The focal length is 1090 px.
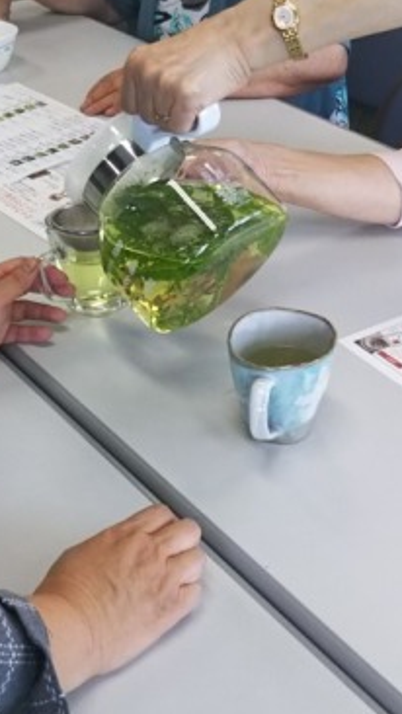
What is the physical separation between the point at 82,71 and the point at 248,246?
0.83 metres

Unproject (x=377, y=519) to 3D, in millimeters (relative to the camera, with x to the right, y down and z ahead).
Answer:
(127, 117, 788)

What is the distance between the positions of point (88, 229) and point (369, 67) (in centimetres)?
97

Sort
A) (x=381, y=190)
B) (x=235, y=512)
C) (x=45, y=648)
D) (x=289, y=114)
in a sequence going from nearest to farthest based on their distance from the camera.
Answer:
(x=45, y=648), (x=235, y=512), (x=381, y=190), (x=289, y=114)

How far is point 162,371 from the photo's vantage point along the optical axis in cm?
97

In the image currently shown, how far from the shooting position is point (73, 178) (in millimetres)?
1057

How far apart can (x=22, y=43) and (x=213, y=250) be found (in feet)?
3.41

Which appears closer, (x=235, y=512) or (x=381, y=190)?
(x=235, y=512)

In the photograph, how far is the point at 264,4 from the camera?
0.97 meters

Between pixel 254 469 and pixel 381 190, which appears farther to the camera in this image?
pixel 381 190

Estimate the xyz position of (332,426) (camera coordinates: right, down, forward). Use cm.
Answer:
(11, 6, 89)

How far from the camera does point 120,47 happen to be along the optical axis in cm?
174

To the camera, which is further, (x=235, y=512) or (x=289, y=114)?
(x=289, y=114)

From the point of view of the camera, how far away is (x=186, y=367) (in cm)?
97

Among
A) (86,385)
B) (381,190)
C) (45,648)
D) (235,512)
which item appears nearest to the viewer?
(45,648)

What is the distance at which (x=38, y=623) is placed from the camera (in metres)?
0.65

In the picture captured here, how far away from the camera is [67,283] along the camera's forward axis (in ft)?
3.49

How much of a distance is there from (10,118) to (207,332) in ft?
2.06

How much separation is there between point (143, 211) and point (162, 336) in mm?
164

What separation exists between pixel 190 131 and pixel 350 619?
20.7 inches

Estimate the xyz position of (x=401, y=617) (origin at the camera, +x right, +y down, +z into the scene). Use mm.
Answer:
(130, 169, 712)

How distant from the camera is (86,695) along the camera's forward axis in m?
0.68

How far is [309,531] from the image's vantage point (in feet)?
2.57
